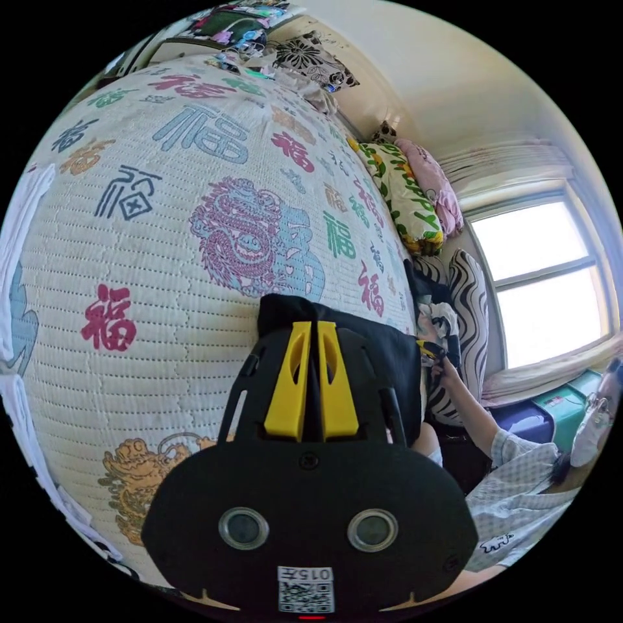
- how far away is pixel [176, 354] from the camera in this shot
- 134 millimetres
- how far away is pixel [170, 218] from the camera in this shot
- 139 millimetres
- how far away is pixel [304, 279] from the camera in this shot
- 273 millimetres
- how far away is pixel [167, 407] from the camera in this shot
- 116 millimetres
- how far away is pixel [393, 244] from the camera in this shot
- 803 millimetres
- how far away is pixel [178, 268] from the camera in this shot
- 145 millimetres
